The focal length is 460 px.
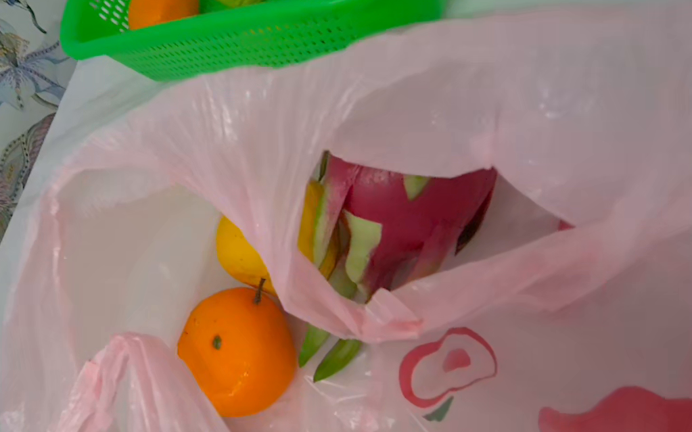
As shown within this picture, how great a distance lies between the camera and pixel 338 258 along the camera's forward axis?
0.281m

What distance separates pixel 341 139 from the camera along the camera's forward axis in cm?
13.6

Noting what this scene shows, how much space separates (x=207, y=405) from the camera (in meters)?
0.137

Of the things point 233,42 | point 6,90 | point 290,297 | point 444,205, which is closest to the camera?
point 290,297

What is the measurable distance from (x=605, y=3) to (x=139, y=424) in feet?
1.038

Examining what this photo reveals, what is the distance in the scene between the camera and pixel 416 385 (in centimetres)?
24.8

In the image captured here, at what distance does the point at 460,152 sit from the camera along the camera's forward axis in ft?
0.505

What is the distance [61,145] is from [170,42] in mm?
284

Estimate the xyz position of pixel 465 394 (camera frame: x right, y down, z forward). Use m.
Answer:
(0.055, 0.081, 0.236)

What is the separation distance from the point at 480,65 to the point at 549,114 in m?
0.024

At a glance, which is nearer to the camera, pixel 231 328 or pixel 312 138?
pixel 312 138

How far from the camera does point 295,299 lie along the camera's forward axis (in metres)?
0.152

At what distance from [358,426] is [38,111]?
60.7cm

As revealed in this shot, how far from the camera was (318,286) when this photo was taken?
156 mm

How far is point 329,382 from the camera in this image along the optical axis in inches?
10.77

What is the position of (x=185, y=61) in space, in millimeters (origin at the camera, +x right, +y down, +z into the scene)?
(-143, -129, 386)

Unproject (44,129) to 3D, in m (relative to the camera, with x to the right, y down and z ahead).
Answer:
(-0.442, -0.122, 0.591)

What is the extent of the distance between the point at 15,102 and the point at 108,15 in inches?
10.37

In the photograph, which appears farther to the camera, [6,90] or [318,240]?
[6,90]

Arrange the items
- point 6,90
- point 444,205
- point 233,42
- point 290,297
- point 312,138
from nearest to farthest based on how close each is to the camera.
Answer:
point 312,138 < point 290,297 < point 444,205 < point 233,42 < point 6,90

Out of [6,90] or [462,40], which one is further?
[6,90]

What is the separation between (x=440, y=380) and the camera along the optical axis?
0.242m
